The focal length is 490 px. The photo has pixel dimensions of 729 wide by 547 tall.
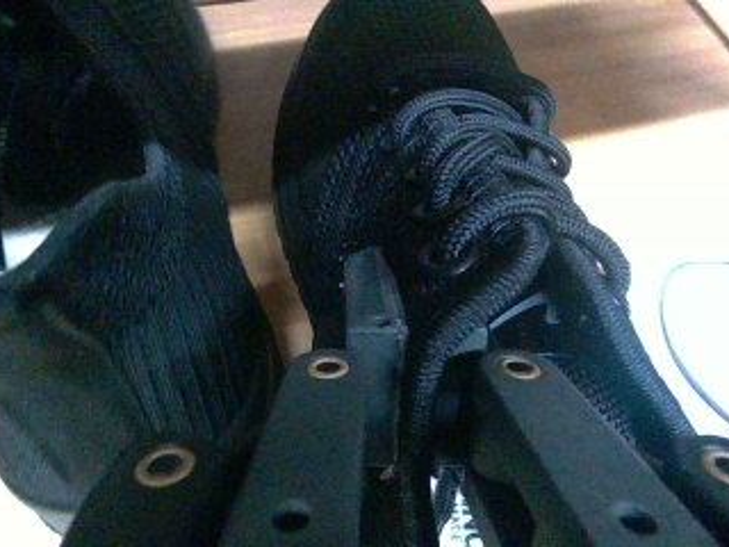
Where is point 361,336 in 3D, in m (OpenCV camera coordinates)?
(-0.001, 0.010, 0.080)

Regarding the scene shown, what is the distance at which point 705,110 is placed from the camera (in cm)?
27.6

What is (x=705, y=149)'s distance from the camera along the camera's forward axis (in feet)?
0.865

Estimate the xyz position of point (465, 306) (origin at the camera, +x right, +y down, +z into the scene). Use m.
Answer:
(0.017, 0.006, 0.085)

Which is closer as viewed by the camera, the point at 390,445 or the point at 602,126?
the point at 390,445

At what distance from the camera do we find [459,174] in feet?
0.342

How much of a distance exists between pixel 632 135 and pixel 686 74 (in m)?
0.067

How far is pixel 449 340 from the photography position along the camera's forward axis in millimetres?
83

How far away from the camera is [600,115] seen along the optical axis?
264 millimetres

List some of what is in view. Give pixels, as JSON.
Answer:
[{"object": "black shoe", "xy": [402, 194]}]

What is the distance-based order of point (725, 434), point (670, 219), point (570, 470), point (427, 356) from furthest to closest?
point (670, 219) → point (725, 434) → point (427, 356) → point (570, 470)

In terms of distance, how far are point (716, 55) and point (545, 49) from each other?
0.107 meters

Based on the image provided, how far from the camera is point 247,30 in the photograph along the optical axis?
256 mm

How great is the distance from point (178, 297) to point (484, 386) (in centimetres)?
6.9

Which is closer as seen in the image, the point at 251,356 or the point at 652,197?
the point at 251,356

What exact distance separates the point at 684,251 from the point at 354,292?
210 millimetres

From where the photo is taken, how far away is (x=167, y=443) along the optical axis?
0.060 metres

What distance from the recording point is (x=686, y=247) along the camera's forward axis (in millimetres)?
236
